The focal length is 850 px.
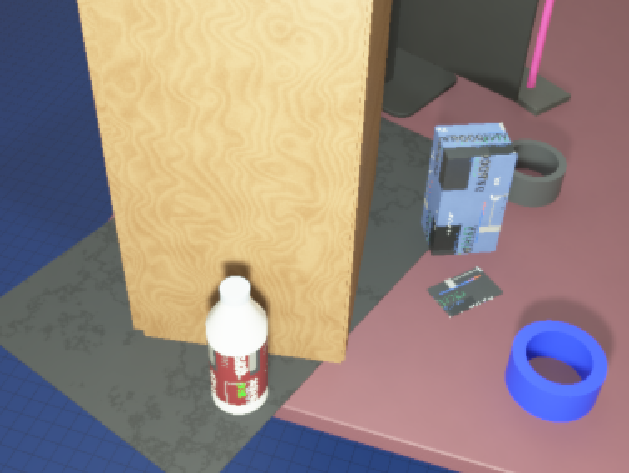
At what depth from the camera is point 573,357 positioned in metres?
1.013

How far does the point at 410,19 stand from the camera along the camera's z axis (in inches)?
53.13

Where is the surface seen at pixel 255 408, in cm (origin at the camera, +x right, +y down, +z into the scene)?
(-6.6, 19.2, 96.8)

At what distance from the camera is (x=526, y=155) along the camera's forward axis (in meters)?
1.270

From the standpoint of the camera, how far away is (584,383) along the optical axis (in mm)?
947

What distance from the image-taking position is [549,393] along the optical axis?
3.077 feet

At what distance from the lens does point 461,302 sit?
3.583 feet

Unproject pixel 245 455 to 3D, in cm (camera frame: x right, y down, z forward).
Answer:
(-14.2, 45.1, 179.6)

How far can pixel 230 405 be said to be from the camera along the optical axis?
0.955 m

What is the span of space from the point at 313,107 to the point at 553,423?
1.533 feet

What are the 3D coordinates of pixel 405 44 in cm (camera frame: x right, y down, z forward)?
(14.9, -31.6, 138.5)

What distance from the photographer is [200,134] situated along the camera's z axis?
811 millimetres

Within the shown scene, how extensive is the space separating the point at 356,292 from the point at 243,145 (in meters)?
0.349

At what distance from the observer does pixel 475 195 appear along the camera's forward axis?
1079 millimetres
